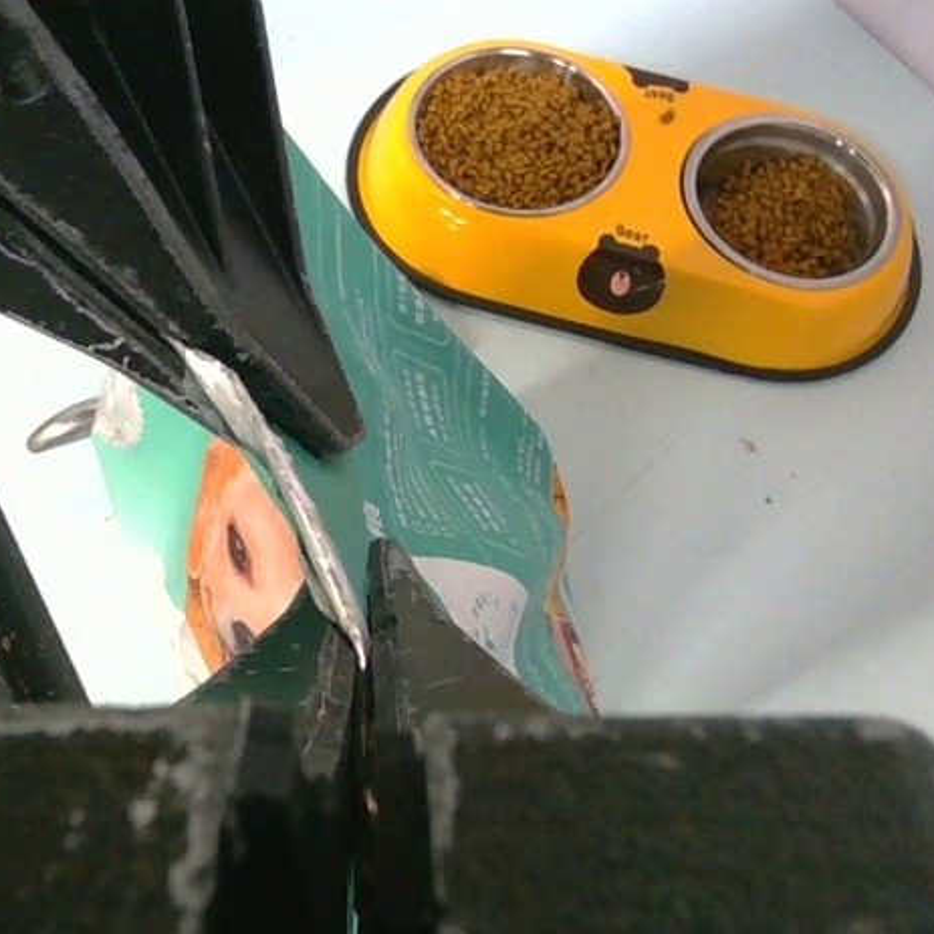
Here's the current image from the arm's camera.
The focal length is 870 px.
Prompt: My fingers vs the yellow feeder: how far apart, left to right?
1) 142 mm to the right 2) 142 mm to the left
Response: 1

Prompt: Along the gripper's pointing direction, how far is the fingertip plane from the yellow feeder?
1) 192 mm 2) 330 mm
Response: 2

